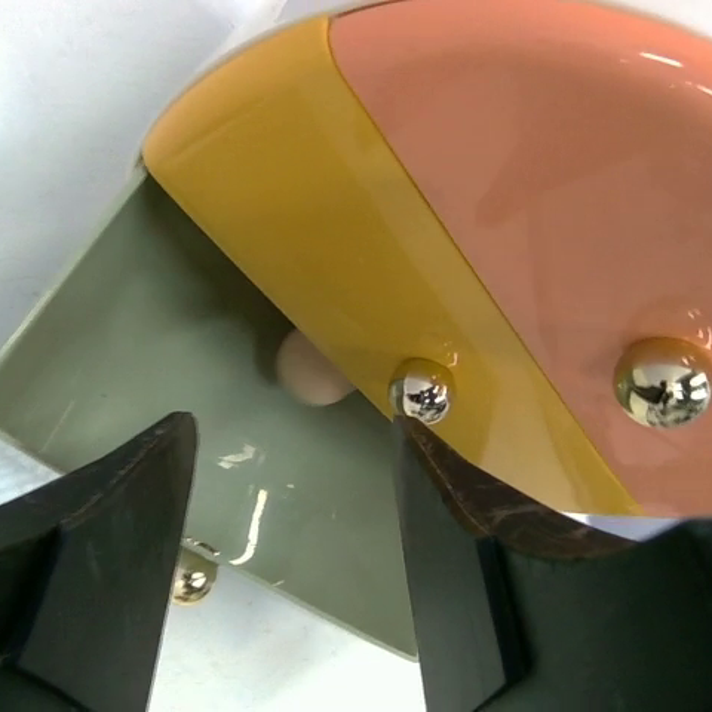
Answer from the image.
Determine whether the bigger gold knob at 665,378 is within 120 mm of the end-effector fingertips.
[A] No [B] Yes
B
